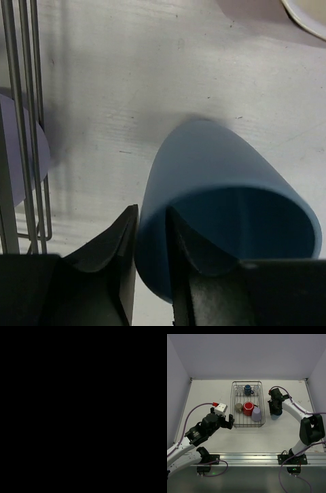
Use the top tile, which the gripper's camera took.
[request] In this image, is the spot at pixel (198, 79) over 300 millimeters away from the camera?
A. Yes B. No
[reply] B. No
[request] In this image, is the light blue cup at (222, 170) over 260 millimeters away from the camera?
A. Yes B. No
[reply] B. No
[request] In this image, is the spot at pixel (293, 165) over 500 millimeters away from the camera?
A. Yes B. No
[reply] B. No
